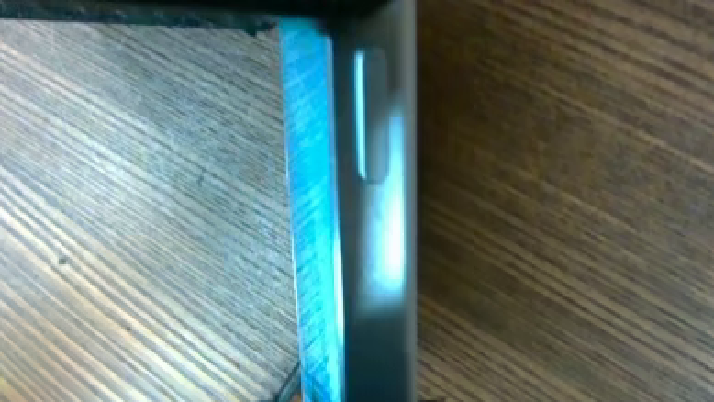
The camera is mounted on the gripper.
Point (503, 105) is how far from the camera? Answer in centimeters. 10.6 cm.
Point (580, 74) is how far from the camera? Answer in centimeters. 9.9 cm.
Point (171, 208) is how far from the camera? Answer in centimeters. 15.2 cm.
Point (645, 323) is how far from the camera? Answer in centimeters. 10.6 cm.
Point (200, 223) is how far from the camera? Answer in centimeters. 14.9 cm.
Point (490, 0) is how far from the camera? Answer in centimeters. 10.1 cm.
